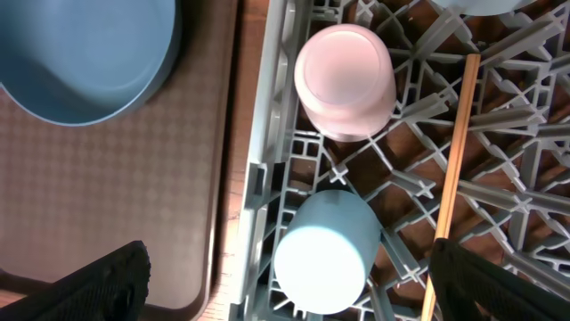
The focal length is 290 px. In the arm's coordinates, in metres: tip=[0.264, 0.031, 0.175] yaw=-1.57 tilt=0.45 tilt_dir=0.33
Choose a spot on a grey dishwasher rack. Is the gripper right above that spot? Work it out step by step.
Grey dishwasher rack: at (266, 134)
Going straight down, the gripper lands at: (309, 202)
Error right in the image: about -0.025 m
Error up in the image: about 0.050 m
Image right, in the arm's axes = (cos(yaw), sin(yaw)) = (cos(-1.57), sin(-1.57)) = (0.001, -1.000)
Image up, in the arm's axes = (-sin(yaw), cos(yaw)) = (1.000, 0.001)
Move = error right * image right + error up * image up = -0.025 * (0.001, -1.000) + 0.050 * (1.000, 0.001) = (0.050, 0.025) m
Target = tip + move = (0.264, 0.031) + (0.050, 0.025) = (0.314, 0.056) m
Distance to move = sqrt(0.050^2 + 0.025^2) = 0.056 m
Lined up (within 0.02 m)? 0.056 >= 0.02, so no
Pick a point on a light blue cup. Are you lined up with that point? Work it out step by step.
Light blue cup: at (325, 254)
Going straight down, the gripper lands at: (309, 202)
Error right in the image: about 0.013 m
Error up in the image: about -0.025 m
Image right, in the arm's axes = (cos(yaw), sin(yaw)) = (cos(-1.57), sin(-1.57)) = (0.001, -1.000)
Image up, in the arm's axes = (-sin(yaw), cos(yaw)) = (1.000, 0.001)
Move = error right * image right + error up * image up = 0.013 * (0.001, -1.000) + (-0.025) * (1.000, 0.001) = (-0.025, -0.013) m
Target = tip + move = (0.264, 0.031) + (-0.025, -0.013) = (0.239, 0.018) m
Distance to move = sqrt((-0.025)^2 + (-0.013)^2) = 0.028 m
Lined up (within 0.02 m)? 0.028 >= 0.02, so no
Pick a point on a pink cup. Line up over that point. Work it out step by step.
Pink cup: at (346, 76)
Going straight down, the gripper lands at: (309, 202)
Error right in the image: about 0.025 m
Error up in the image: about 0.083 m
Image right, in the arm's axes = (cos(yaw), sin(yaw)) = (cos(-1.57), sin(-1.57)) = (0.001, -1.000)
Image up, in the arm's axes = (-sin(yaw), cos(yaw)) = (1.000, 0.001)
Move = error right * image right + error up * image up = 0.025 * (0.001, -1.000) + 0.083 * (1.000, 0.001) = (0.083, -0.025) m
Target = tip + move = (0.264, 0.031) + (0.083, -0.025) = (0.347, 0.006) m
Distance to move = sqrt(0.083^2 + (-0.025)^2) = 0.087 m
Lined up before the move (within 0.02 m)? 0.087 >= 0.02, so no
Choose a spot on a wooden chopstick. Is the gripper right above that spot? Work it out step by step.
Wooden chopstick: at (454, 160)
Going straight down, the gripper lands at: (309, 202)
Error right in the image: about 0.116 m
Error up in the image: about 0.033 m
Image right, in the arm's axes = (cos(yaw), sin(yaw)) = (cos(-1.57), sin(-1.57)) = (0.001, -1.000)
Image up, in the arm's axes = (-sin(yaw), cos(yaw)) = (1.000, 0.001)
Move = error right * image right + error up * image up = 0.116 * (0.001, -1.000) + 0.033 * (1.000, 0.001) = (0.033, -0.116) m
Target = tip + move = (0.264, 0.031) + (0.033, -0.116) = (0.297, -0.085) m
Distance to move = sqrt(0.033^2 + (-0.116)^2) = 0.121 m
Lined up (within 0.02 m)? 0.121 >= 0.02, so no
